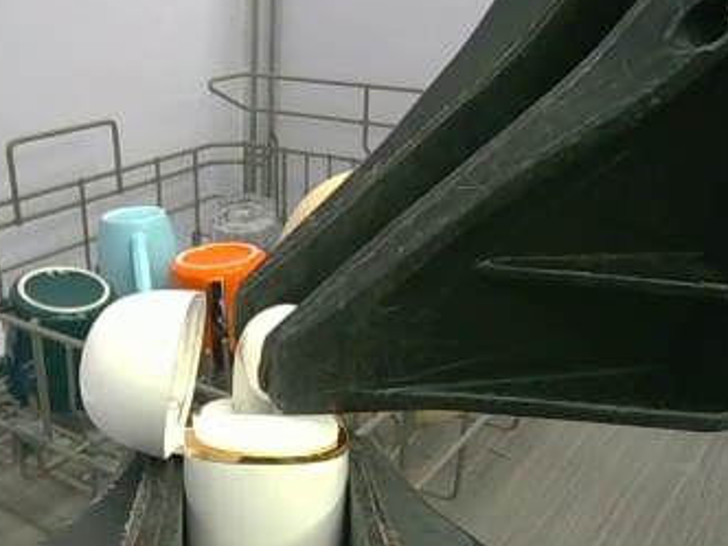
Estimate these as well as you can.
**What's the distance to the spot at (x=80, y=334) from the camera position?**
61.6 centimetres.

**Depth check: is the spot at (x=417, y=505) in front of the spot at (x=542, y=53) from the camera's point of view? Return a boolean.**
True

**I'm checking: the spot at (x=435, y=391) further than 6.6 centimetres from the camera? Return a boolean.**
True

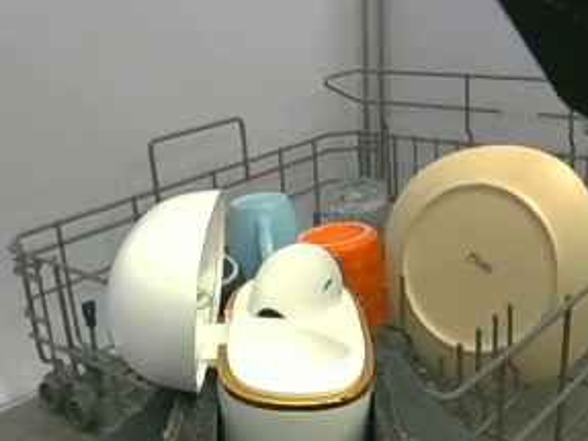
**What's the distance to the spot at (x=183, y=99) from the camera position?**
85.2 centimetres.

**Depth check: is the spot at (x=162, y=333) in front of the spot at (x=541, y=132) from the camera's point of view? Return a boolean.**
True

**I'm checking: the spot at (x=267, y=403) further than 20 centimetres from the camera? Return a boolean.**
False

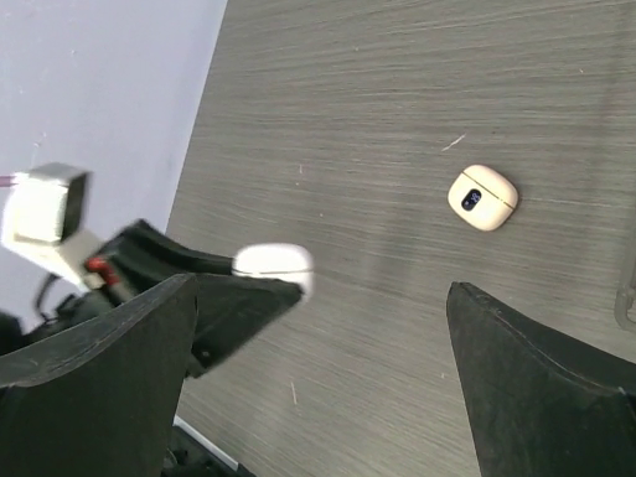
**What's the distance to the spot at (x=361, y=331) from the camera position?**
45.9 centimetres.

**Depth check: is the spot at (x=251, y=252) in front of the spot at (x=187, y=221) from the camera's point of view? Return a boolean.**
True

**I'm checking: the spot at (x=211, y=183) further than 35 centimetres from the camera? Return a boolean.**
True

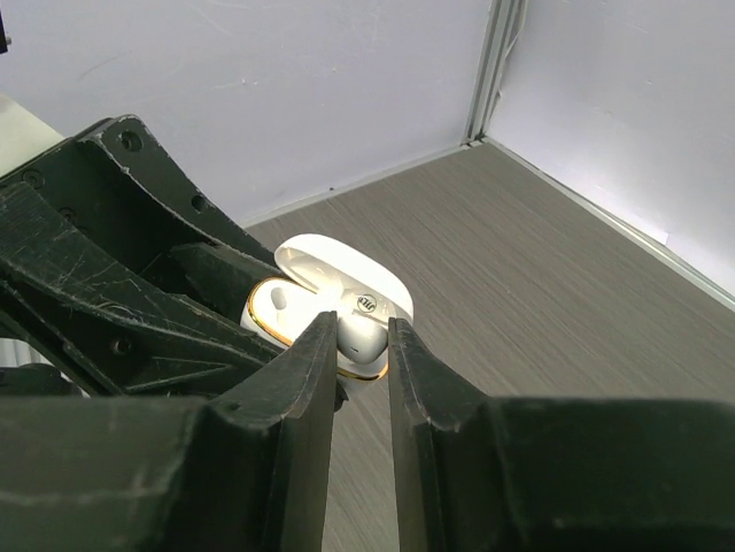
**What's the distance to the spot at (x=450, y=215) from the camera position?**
67.1 centimetres.

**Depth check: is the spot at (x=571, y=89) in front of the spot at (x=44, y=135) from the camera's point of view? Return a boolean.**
False

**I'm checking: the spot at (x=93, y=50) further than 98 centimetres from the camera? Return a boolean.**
False

